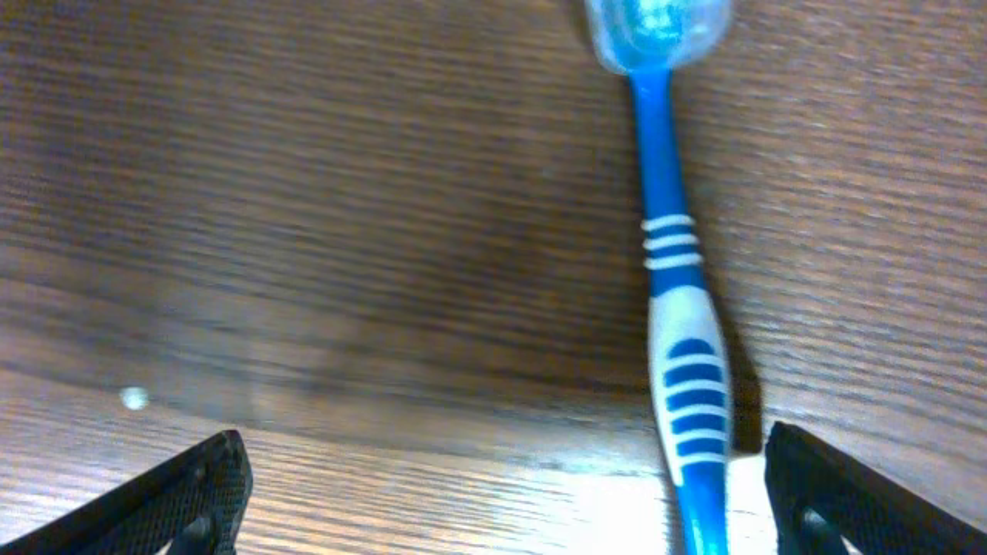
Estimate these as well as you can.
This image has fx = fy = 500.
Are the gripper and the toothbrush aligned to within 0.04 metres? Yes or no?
No
